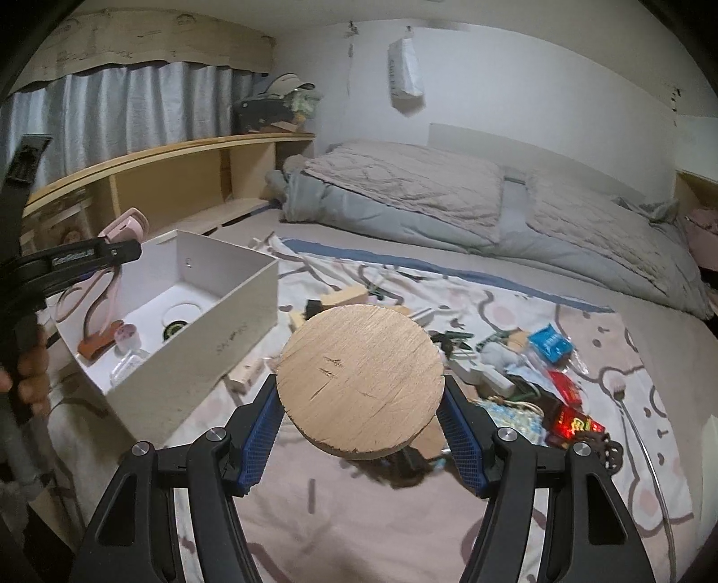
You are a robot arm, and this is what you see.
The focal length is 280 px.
(1) What's the extra depth of the surface at column 518, row 244 beyond the surface at column 164, row 491 (mm)? Roughly is fine.
Solution: around 693 mm
(2) Checking: how far is the surface at column 295, row 163 from my camera right now (mm)? Roughly is fine.
Solution: around 927 mm
(3) i need the depth for the surface at column 321, row 97
Answer in mm. Roughly is fine.
Solution: around 1001 mm
(4) Between the surface at column 164, row 491 and the surface at column 518, row 244, what's the distance (mm)? Roughly is fine.
Solution: around 916 mm
(5) please estimate depth for the surface at column 413, row 445
Answer in mm. Roughly is fine.
Solution: around 249 mm
